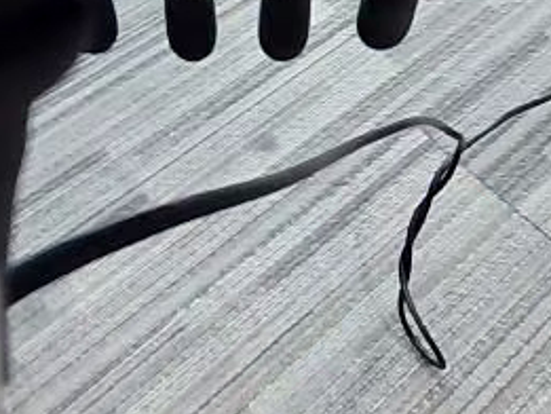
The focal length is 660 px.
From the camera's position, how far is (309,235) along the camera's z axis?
63.2cm

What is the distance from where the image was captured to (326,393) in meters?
0.565

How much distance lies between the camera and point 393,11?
0.566 ft

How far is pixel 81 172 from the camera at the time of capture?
0.651 metres

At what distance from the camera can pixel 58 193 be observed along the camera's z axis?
0.638m

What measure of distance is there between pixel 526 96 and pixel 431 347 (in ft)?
1.013

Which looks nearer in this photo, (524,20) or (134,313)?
(134,313)

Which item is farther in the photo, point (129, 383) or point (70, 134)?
point (70, 134)

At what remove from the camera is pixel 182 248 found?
2.034 ft

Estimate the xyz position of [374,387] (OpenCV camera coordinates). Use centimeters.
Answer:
(8.5, 15.4, 56.8)

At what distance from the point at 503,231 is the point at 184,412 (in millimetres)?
342

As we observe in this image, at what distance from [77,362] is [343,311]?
0.236 meters

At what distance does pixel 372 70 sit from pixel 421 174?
0.445ft

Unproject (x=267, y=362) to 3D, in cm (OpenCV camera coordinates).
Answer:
(-0.7, 13.5, 57.6)

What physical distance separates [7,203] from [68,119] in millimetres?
623

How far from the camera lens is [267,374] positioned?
1.875 feet

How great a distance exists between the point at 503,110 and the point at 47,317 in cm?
50.3

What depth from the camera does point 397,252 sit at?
0.627 meters

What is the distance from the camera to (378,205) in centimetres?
64.9

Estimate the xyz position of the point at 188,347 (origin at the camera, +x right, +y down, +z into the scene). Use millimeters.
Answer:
(-76, 123, 579)

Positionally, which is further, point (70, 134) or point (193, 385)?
point (70, 134)
